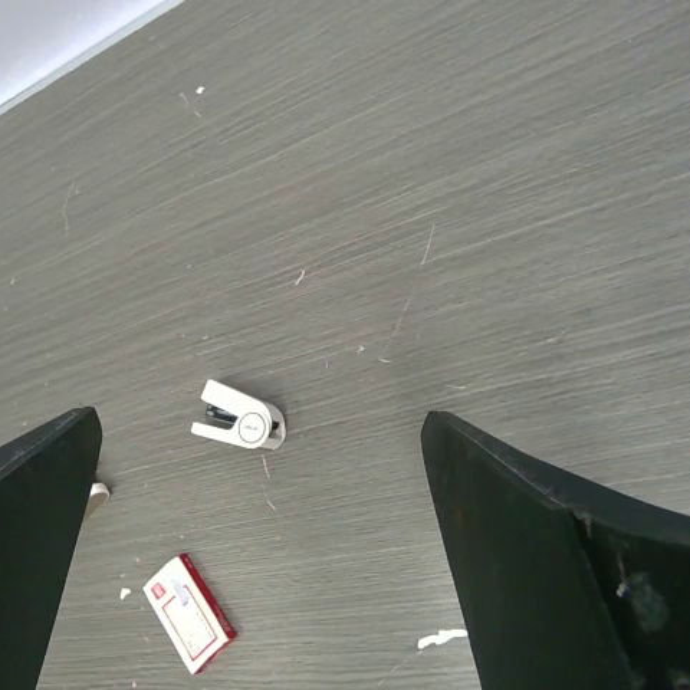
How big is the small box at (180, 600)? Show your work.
Physical span ≈ 7.0 cm
Endpoints: (161, 569), (214, 655)
Span in the image = √((214 - 161)² + (655 - 569)²) = 101 px
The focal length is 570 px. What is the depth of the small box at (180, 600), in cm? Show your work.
Depth = focal length × physical span / span in the image = 570 × 7.0 / 101 = 39.5 cm
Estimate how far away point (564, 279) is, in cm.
32.9
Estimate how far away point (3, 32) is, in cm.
54.6
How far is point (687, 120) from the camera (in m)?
0.31
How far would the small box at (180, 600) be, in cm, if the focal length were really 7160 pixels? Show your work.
Depth = focal length × physical span / span in the image = 7160 × 7.0 / 101 = 496.2 cm
